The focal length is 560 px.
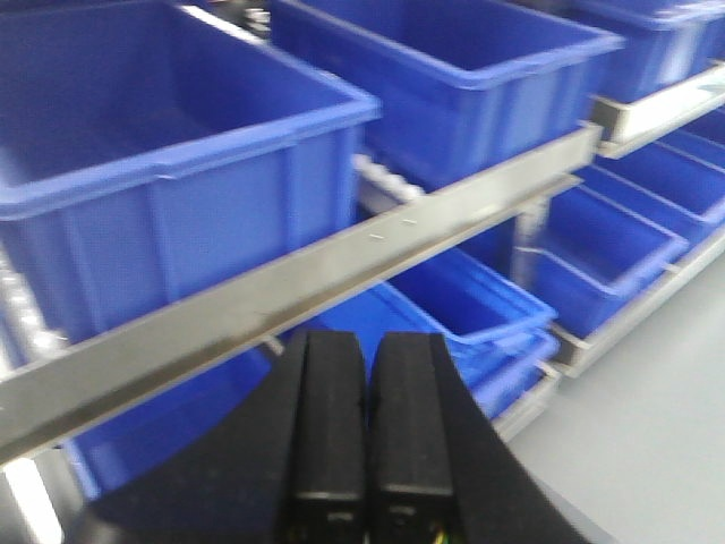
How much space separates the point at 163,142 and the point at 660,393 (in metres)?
1.586

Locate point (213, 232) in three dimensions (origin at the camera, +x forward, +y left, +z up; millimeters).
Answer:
(531, 129, 13)

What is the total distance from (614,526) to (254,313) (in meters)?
1.232

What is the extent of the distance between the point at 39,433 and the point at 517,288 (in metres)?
0.900

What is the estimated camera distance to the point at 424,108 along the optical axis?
0.733m

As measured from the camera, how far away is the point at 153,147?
80.8 centimetres

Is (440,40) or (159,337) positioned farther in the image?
(440,40)

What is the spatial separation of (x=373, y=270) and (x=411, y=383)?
611mm

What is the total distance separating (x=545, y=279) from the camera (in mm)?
1340

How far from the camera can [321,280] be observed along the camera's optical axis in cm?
65.8

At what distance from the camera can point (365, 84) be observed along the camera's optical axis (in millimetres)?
788

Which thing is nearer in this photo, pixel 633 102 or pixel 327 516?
pixel 327 516

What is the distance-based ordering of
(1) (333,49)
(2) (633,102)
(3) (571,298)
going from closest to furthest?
(1) (333,49), (2) (633,102), (3) (571,298)

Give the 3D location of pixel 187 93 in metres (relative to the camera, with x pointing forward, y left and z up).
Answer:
(0.861, 0.248, 0.236)

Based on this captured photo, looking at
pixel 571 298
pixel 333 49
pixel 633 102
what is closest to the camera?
pixel 333 49

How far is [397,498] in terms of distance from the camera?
0.076 metres

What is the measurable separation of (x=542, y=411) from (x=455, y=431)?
1.629 m

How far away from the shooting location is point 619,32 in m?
0.975

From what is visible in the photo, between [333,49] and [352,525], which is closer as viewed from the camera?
[352,525]

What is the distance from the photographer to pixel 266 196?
1.817 feet

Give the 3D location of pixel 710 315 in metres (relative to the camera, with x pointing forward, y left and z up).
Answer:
(1.924, -1.234, -0.234)

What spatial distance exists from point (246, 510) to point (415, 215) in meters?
0.676

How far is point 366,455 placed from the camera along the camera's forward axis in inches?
3.39
